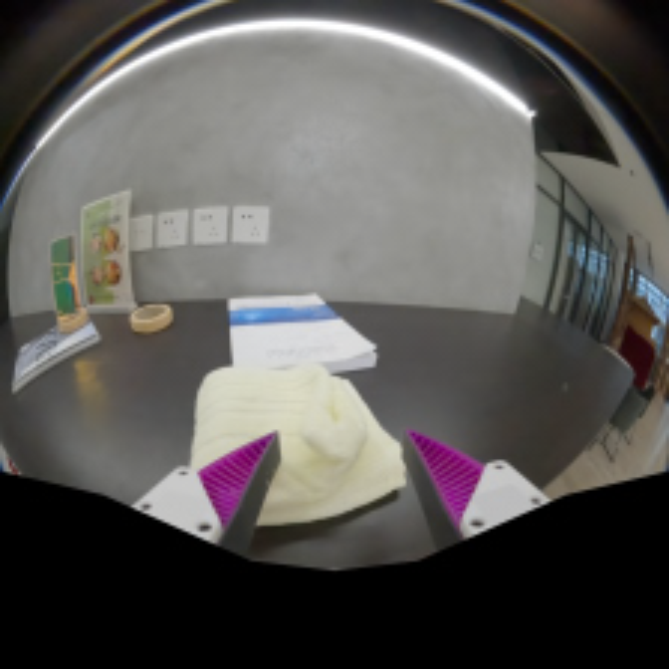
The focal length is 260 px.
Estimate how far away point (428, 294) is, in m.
0.73
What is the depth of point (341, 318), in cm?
58.4
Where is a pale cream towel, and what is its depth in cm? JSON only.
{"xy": [335, 455], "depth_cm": 17.9}
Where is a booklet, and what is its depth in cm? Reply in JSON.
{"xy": [276, 333], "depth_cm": 43.3}
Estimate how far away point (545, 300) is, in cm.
340.0
